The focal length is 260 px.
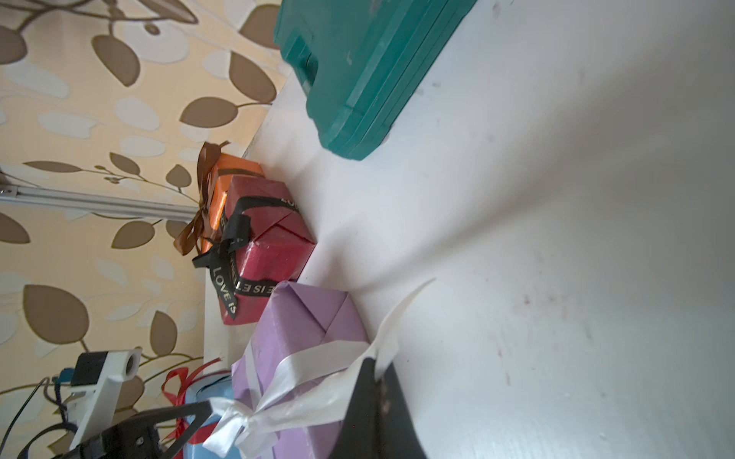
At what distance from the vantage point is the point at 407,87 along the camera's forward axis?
220 millimetres

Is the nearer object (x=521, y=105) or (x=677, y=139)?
(x=677, y=139)

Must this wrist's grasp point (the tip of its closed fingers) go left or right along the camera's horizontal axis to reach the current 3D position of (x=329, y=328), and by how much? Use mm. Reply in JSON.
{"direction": "left", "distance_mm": 38}

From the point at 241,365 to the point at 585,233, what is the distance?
301mm

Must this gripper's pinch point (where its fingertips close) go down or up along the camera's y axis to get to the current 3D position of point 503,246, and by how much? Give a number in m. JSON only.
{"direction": "up", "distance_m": 0.038}

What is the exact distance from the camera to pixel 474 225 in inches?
6.99

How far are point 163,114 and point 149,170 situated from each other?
21.3cm

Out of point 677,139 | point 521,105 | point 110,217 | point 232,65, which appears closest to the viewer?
point 677,139

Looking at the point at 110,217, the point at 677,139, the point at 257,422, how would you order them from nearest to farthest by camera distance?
the point at 677,139
the point at 257,422
the point at 110,217

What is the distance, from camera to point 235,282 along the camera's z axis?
11.74 inches

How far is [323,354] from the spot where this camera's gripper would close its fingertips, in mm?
118

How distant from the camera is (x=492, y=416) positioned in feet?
0.521

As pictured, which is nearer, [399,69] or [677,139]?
[677,139]

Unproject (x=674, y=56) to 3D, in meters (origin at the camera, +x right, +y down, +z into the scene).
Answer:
(0.138, -0.072, 0.117)

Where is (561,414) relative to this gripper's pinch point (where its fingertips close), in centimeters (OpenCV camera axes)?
(9.8, 4.2, 4.0)

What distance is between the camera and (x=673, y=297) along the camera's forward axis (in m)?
0.111

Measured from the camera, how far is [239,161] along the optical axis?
456 mm

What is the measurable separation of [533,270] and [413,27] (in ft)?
0.573

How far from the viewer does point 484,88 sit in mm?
181

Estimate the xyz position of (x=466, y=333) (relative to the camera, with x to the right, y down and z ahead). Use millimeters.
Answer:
(63, 69, 175)

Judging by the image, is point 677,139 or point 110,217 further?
point 110,217

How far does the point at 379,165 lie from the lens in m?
0.253

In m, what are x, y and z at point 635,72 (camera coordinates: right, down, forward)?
(0.129, -0.070, 0.126)

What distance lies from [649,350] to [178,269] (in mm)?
1000

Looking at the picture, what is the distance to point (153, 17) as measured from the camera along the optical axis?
35.2cm

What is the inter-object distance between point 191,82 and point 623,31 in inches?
21.88

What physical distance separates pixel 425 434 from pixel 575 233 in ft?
0.543
